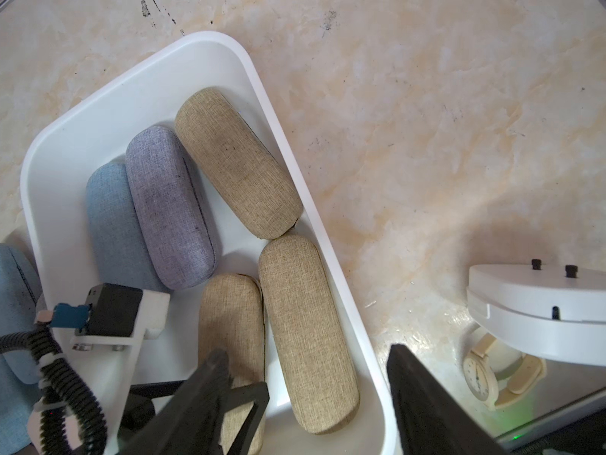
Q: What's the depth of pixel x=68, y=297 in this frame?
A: 244mm
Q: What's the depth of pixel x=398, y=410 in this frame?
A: 89mm
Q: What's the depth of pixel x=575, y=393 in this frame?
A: 213mm
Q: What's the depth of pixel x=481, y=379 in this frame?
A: 207mm
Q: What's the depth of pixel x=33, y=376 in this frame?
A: 297mm
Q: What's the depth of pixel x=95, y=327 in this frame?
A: 156mm
